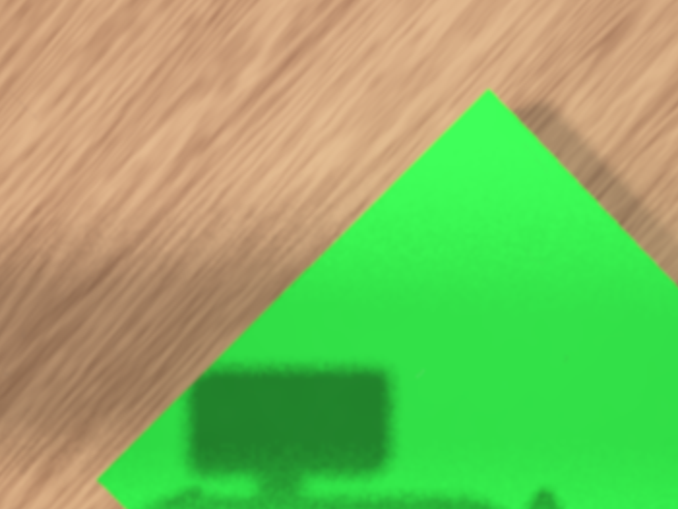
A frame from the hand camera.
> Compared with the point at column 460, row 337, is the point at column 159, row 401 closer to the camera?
no
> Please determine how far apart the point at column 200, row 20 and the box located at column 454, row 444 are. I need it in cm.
20.6 centimeters
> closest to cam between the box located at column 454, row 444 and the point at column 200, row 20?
the box located at column 454, row 444
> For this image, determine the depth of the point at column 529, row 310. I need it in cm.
30.1 centimeters
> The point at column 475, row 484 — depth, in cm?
30.3 centimeters
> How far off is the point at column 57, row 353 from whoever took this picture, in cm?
39.5 centimeters
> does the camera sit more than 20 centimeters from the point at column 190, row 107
yes
